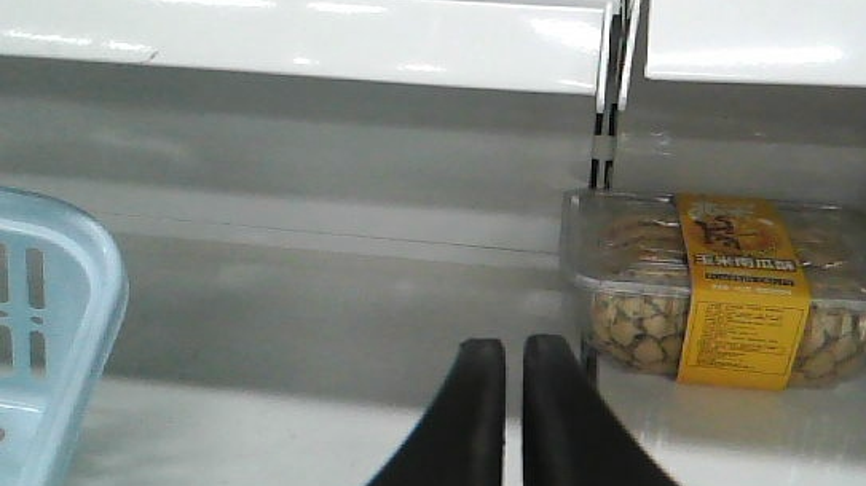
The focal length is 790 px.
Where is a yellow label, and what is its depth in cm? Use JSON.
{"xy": [734, 290], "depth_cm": 49.6}
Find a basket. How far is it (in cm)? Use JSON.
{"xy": [56, 352], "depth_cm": 37.8}
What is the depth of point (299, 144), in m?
0.681
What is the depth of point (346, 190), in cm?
69.1
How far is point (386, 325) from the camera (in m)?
0.615
